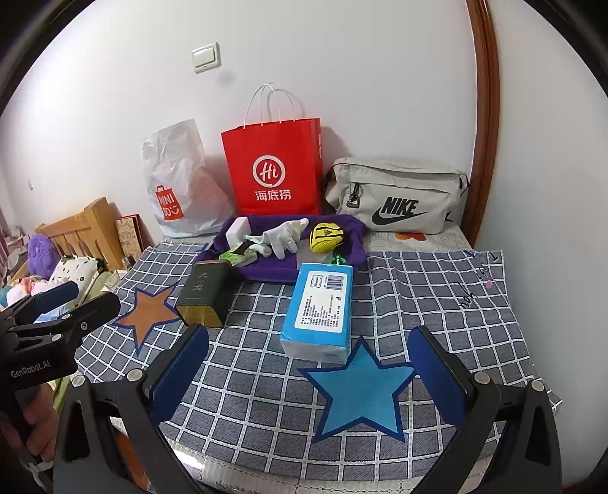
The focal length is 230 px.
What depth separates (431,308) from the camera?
36.7cm

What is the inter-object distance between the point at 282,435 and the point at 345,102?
2.349 feet

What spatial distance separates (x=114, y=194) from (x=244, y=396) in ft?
3.402

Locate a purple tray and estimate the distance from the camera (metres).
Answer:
(266, 274), 0.440 metres

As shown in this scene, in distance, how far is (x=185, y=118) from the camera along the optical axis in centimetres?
56.9

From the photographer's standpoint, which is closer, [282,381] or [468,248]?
[282,381]

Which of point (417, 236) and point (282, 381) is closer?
point (282, 381)

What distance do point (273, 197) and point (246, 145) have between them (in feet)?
0.503

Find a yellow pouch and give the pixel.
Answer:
(326, 237)

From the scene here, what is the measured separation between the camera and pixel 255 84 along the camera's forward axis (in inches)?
19.90

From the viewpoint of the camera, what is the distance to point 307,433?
0.772 feet

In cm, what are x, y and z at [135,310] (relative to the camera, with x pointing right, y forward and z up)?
(-38.6, 40.8, -11.5)

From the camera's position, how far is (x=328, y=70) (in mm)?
470

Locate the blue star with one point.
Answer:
(361,391)

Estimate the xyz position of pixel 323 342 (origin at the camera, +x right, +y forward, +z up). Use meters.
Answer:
(0.019, 0.288, -0.108)

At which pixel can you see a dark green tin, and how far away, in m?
[203,298], 0.351 m

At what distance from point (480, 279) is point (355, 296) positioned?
11.34 inches

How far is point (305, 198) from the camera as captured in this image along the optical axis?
0.581m

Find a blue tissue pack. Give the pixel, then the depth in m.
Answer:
(319, 310), 0.327 m

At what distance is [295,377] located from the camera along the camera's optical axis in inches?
11.75

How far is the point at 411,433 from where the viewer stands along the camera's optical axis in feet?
0.695
